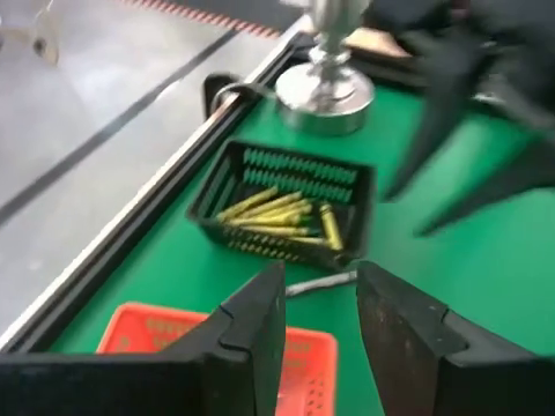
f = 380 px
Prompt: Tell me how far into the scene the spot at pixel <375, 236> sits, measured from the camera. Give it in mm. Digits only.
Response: 377

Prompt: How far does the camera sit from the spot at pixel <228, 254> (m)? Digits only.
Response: 0.358

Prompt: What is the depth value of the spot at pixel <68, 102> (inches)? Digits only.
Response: 76.4

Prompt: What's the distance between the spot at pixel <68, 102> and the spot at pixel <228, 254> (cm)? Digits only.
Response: 197.2

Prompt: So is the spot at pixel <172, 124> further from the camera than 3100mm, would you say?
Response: Nope.

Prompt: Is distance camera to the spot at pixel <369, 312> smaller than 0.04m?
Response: Nope.

